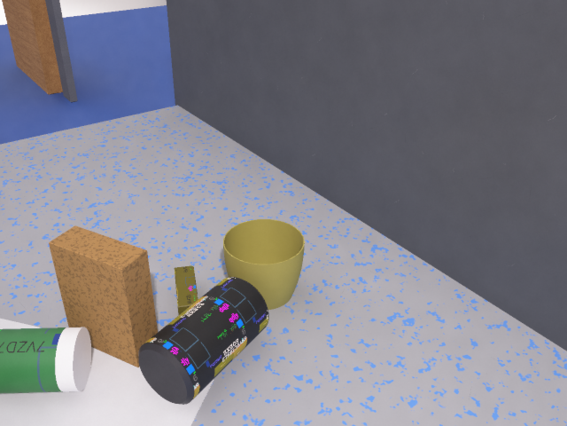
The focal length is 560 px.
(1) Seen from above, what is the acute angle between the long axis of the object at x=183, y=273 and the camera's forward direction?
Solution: about 13 degrees
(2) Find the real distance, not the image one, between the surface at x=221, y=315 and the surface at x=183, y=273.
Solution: about 128 millimetres
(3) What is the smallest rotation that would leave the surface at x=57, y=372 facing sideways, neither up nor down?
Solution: about 23 degrees
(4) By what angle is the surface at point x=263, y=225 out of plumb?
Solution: about 2 degrees
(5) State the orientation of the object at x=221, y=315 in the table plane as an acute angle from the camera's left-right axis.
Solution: about 56 degrees
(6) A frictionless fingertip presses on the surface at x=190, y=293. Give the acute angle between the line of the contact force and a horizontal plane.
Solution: about 90 degrees
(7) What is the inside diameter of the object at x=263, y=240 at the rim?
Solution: about 87 millimetres
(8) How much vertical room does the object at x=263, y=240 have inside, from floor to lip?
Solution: about 62 millimetres
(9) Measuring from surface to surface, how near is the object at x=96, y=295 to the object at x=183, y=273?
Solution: about 35 millimetres
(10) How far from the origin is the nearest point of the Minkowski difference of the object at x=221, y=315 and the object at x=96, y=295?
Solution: about 18 millimetres
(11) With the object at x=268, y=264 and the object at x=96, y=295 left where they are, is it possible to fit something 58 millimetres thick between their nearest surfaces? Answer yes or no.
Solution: yes
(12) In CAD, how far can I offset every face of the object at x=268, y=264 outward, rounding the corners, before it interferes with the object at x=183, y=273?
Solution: about 36 millimetres
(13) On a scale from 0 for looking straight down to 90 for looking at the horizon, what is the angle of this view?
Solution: about 59 degrees
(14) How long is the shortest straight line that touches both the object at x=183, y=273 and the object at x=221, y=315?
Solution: about 11 millimetres
